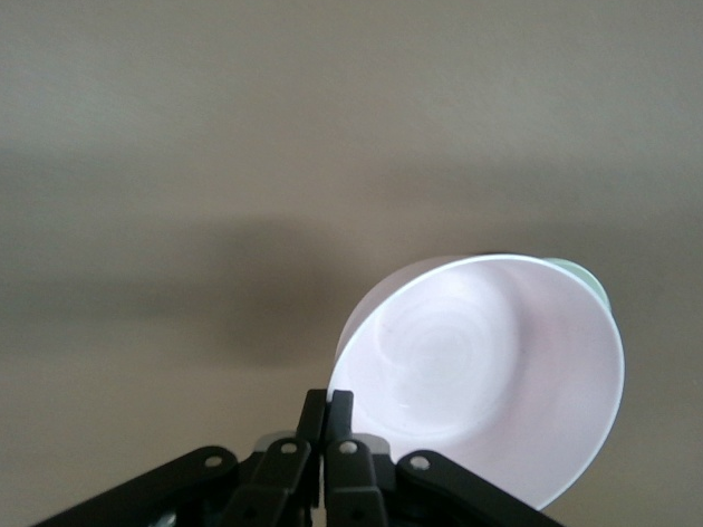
The nearer to the camera, of the pink bowl at (x=488, y=375) and the surface at (x=363, y=160), is the pink bowl at (x=488, y=375).
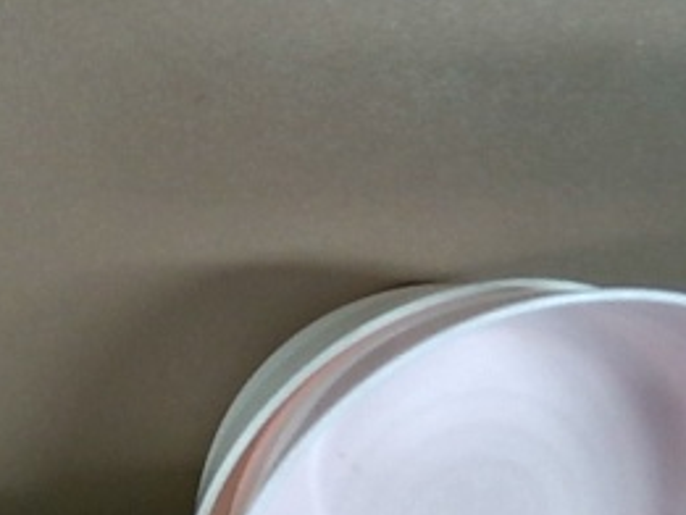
The nearer to the camera, of the white bowl at (x=287, y=400) and the surface at (x=432, y=290), is the white bowl at (x=287, y=400).
